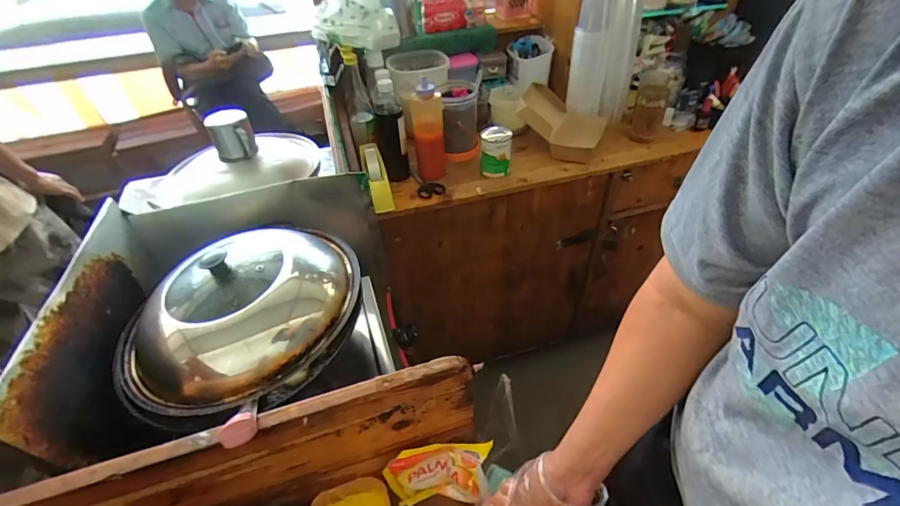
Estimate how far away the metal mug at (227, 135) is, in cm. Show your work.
Opposite edges: (221, 109), (241, 160)
Physical size: about 11.0 cm
Size in pixels = sqrt((241 - 221)^2 + (160 - 109)^2) = 55 px
Focal length: about 410 px
Distance = focal length * physical size / size in pixels = 410 * 11.0 / 55 = 82.0 cm
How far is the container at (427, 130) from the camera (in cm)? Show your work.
Opposite edges: (425, 78), (430, 181)
Physical size: about 24.4 cm
Size in pixels = sqrt((430 - 425)^2 + (181 - 78)^2) = 103 px
Distance = focal length * physical size / size in pixels = 410 * 24.4 / 103 = 97.1 cm
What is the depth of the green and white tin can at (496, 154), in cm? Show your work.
Opposite edges: (496, 125), (496, 177)
Physical size: about 12.8 cm
Size in pixels = 177 - 125 = 52 px
Distance = focal length * physical size / size in pixels = 410 * 12.8 / 52 = 100.9 cm
